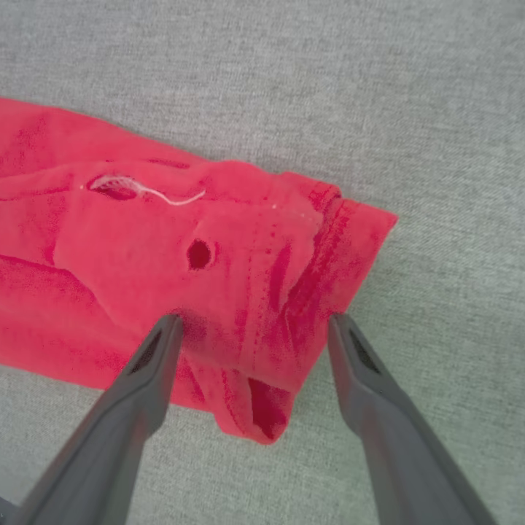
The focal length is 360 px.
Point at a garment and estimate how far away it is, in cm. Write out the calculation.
Position in the image: (1, 230)
Edges: (22, 368), (94, 118)
Size in the image = √((94 - 22)² + (368 - 118)²) = 260 px
Real size ≈ 11.6 cm
Distance = focal length · real size / size in the image = 360 · 11.6 / 260 = 16.1 cm
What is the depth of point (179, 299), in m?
0.109
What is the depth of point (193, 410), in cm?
15.1
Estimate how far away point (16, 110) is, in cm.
15.3
